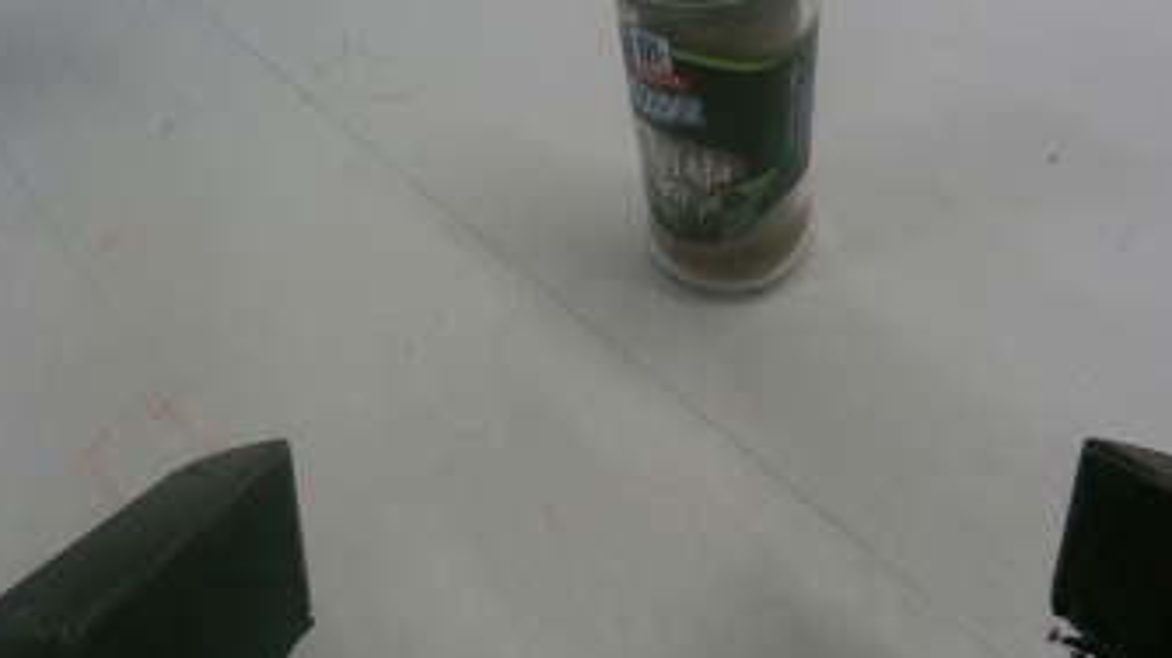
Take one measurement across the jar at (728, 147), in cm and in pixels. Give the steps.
True span ≈ 3.6 cm
Edges: (638, 147), (809, 147)
Span in pixels = 809 − 638 = 171 px
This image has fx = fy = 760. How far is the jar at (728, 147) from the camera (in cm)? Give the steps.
Distance = focal length × true span ÷ span in pixels = 760 × 3.6 ÷ 171 = 16.0 cm
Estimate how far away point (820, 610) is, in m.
0.14
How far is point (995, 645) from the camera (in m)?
0.14
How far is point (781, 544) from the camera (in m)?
0.15
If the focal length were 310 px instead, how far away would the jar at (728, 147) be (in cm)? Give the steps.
Distance = focal length × true span ÷ span in pixels = 310 × 3.6 ÷ 171 = 6.5 cm
